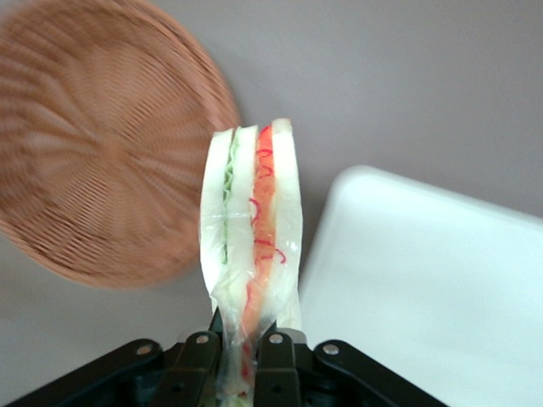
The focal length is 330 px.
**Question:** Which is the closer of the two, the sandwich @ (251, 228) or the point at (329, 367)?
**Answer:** the point at (329, 367)

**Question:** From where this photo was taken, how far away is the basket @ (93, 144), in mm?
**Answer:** roughly 365 mm

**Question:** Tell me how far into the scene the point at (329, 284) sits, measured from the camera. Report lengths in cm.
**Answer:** roughly 38.6 cm

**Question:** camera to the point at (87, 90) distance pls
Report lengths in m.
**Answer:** roughly 0.353 m

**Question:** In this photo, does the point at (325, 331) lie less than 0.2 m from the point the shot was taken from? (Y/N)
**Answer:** N

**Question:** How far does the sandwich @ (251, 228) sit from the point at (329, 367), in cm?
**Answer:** roughly 6.6 cm

